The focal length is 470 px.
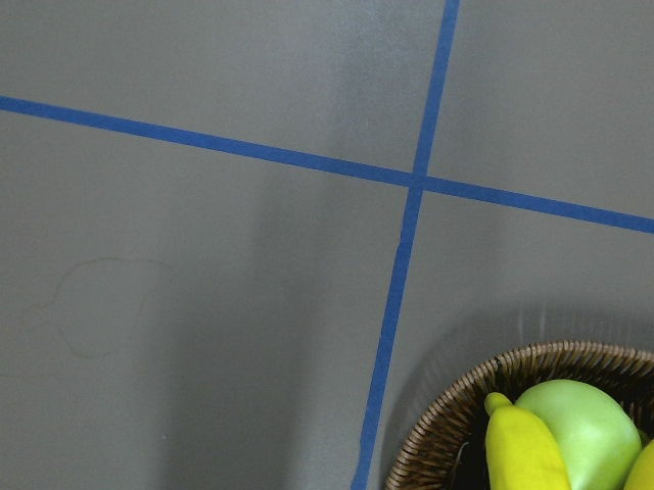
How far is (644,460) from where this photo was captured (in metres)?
0.221

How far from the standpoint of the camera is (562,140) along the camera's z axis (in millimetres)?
330

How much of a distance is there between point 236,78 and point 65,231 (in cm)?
15.8

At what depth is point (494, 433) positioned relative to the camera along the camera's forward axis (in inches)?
9.25

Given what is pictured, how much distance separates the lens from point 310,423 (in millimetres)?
313

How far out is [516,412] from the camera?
0.238 meters

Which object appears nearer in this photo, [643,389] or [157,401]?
[643,389]

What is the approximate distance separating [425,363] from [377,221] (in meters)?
0.102

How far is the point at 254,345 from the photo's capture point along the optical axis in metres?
0.317

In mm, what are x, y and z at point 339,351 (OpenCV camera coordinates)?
(8, 73, 317)

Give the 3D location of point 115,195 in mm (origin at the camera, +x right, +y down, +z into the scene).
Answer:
(-145, -33, 324)

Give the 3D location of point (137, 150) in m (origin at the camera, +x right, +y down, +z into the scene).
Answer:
(-0.132, -0.065, 0.327)

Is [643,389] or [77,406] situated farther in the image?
[77,406]

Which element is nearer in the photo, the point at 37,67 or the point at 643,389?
the point at 643,389

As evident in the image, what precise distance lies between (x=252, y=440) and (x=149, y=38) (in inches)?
11.33

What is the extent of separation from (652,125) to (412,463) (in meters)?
0.284

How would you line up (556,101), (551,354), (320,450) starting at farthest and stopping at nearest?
(556,101), (320,450), (551,354)

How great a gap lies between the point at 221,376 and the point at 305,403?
0.059 m

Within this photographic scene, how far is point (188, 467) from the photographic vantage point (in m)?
0.310

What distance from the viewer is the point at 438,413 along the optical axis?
0.922ft

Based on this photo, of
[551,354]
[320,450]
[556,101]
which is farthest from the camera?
[556,101]

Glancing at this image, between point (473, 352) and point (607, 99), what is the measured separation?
0.664ft

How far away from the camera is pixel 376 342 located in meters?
0.318
